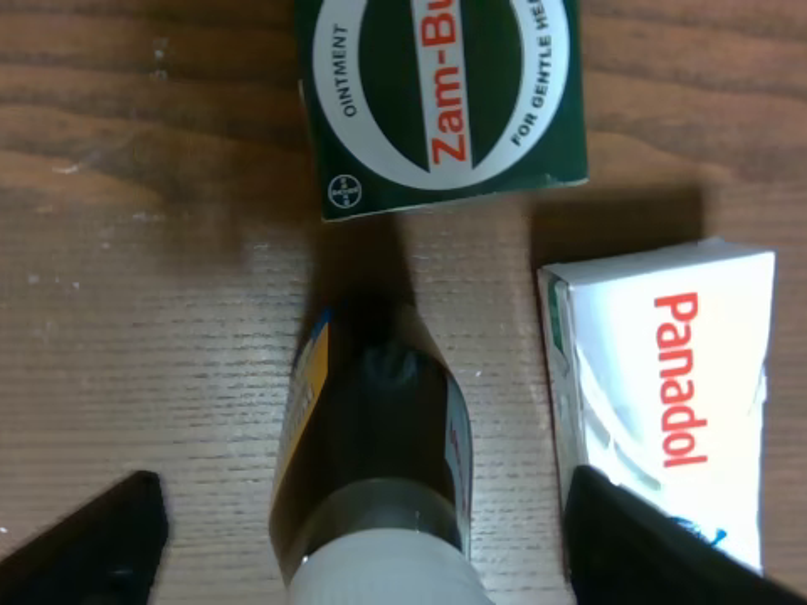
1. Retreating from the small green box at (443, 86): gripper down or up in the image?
down
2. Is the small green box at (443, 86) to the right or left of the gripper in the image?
right
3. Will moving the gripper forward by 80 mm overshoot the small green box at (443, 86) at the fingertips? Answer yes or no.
yes
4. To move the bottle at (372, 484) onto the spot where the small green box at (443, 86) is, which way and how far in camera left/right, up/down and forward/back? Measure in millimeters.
right 17 mm; up 74 mm; forward 39 mm
